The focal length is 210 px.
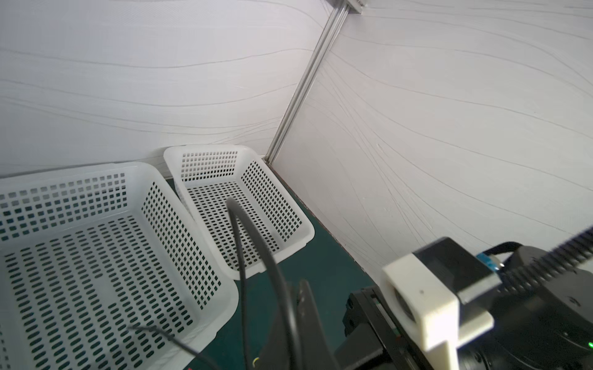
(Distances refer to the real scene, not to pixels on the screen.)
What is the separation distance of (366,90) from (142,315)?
719 millimetres

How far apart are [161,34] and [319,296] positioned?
2.040 ft

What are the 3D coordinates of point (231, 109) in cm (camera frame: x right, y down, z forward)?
(-17.3, -18.0, 58.6)

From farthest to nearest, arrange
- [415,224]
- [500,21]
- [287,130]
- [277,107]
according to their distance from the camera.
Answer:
[287,130], [277,107], [415,224], [500,21]

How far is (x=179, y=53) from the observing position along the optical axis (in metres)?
0.404

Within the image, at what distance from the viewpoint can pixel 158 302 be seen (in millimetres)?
366

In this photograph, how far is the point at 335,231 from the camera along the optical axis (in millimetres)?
779

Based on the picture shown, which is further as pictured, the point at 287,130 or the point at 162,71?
the point at 287,130

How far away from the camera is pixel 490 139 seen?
48.1 centimetres

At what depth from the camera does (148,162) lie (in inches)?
20.20

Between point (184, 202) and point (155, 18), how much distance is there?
306 mm

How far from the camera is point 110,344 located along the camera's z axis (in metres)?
0.306

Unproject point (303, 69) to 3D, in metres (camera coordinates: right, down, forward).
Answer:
(0.034, -0.337, 0.688)

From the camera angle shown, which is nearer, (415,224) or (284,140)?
(415,224)

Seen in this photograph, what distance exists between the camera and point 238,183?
0.670 metres

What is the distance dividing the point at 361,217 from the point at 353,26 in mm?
561

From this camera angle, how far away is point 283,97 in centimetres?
70.7

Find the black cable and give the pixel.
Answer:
(257, 242)
